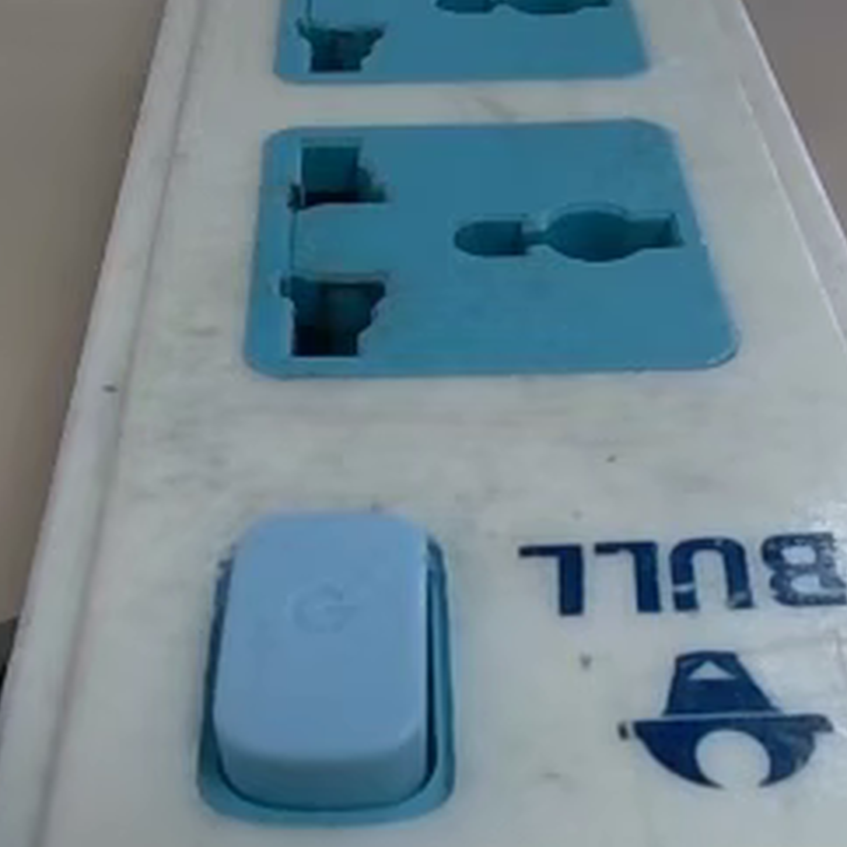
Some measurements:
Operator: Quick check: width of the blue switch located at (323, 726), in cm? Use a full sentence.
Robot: A grasp on the blue switch located at (323, 726) requires a jaw opening of about 1.1 cm.
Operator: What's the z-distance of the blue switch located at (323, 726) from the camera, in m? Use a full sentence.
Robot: Along the camera's viewing axis, the blue switch located at (323, 726) is 0.067 m out.
